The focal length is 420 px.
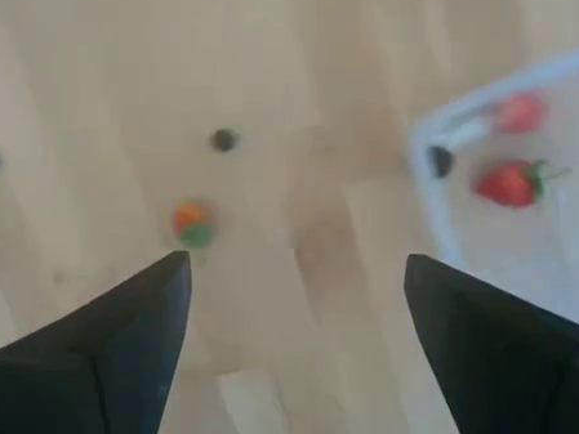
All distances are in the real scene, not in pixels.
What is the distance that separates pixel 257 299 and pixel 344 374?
0.312 feet

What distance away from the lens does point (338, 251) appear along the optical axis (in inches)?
12.38

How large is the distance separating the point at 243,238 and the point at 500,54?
215mm

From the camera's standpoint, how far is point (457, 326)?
86 millimetres

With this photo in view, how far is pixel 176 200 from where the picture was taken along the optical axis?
0.990ft

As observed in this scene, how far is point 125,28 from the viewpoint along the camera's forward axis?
0.889 ft

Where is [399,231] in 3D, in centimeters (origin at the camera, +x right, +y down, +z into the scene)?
(7.9, 1.0, 31.1)

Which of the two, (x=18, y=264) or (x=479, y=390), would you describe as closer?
(x=479, y=390)

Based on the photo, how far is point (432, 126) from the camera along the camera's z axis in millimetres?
293

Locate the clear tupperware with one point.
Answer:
(573, 201)

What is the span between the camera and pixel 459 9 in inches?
10.79

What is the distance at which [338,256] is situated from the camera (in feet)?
1.03

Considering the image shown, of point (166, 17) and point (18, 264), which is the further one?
point (18, 264)

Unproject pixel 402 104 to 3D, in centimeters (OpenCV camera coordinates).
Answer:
(7.7, -7.6, 28.9)

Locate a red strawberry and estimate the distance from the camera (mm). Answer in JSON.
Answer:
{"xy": [515, 184], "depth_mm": 299}

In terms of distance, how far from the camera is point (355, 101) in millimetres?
288

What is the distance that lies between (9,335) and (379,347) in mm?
300

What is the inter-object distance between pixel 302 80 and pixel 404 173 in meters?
0.10

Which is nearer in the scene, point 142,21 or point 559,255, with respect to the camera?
point 142,21

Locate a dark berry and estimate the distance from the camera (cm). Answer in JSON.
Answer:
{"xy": [225, 141], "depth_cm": 29.2}
